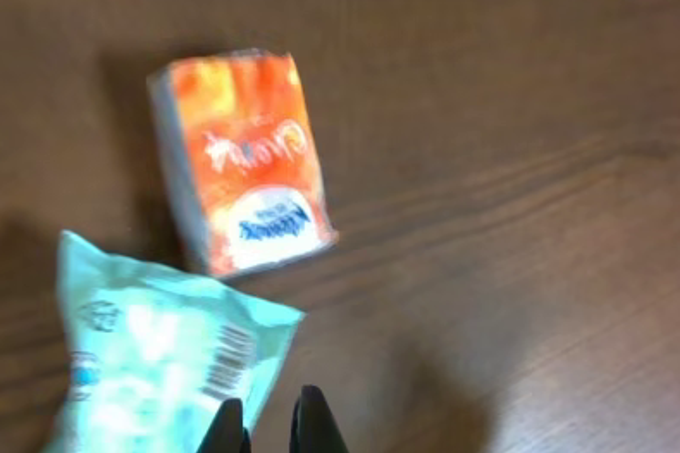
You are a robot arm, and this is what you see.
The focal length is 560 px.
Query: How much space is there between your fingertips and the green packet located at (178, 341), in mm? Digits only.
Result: 78
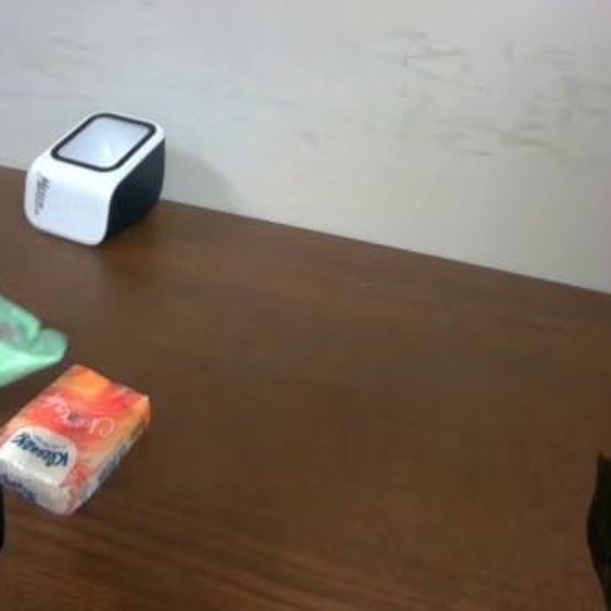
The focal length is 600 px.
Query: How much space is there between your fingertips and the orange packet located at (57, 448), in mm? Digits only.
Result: 230
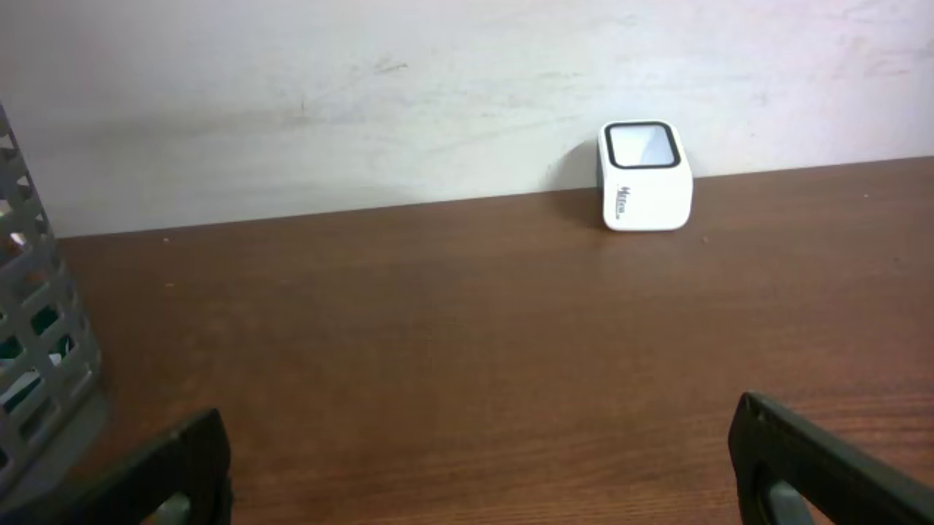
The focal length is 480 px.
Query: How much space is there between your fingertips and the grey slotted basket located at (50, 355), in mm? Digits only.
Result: 311
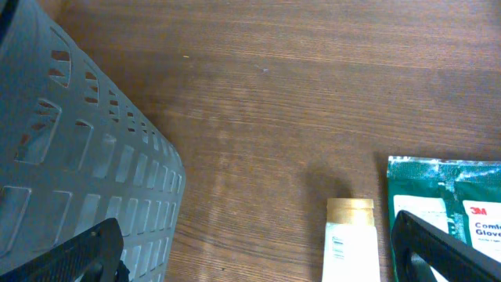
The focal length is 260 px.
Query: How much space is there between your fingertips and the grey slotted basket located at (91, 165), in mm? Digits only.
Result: 107
